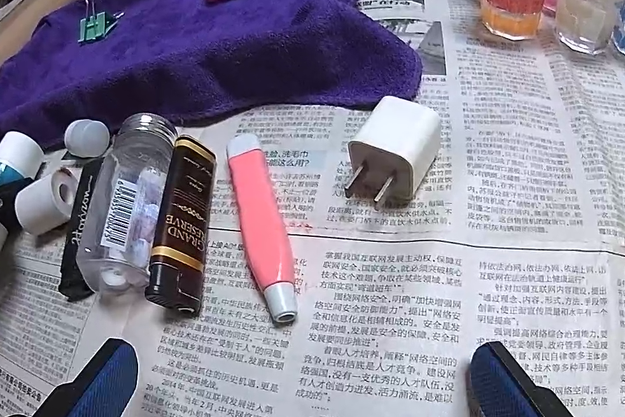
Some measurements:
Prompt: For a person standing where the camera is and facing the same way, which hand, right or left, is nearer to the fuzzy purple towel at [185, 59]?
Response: Left.

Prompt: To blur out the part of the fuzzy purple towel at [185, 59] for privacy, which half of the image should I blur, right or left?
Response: Left.

